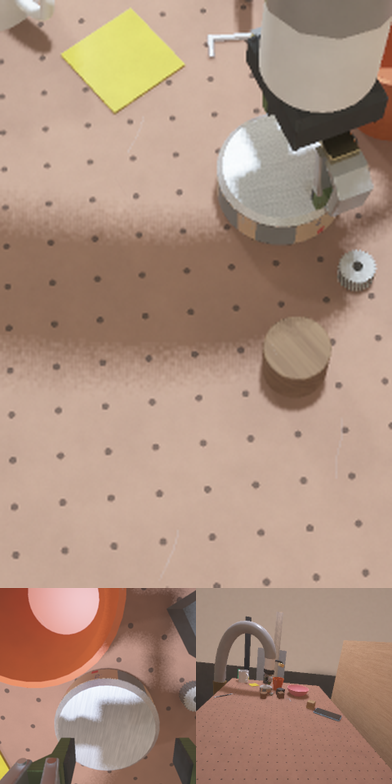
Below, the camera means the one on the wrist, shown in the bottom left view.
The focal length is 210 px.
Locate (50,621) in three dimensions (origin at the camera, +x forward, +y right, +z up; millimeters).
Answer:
(172, -37, 51)

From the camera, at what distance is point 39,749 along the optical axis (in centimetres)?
22.0

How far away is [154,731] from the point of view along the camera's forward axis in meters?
0.164

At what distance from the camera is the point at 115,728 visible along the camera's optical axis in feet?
0.544

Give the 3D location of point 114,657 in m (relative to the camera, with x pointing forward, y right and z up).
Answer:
(0.182, 0.014, 0.024)

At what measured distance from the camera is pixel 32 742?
8.55 inches

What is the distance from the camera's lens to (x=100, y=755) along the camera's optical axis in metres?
0.175

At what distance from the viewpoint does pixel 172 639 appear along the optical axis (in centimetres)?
17.4

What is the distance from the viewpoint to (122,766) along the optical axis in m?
0.178

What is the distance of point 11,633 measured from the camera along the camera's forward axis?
0.136 meters

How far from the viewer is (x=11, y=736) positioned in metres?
0.216

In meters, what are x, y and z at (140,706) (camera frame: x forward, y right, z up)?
(0.158, 0.032, -0.015)
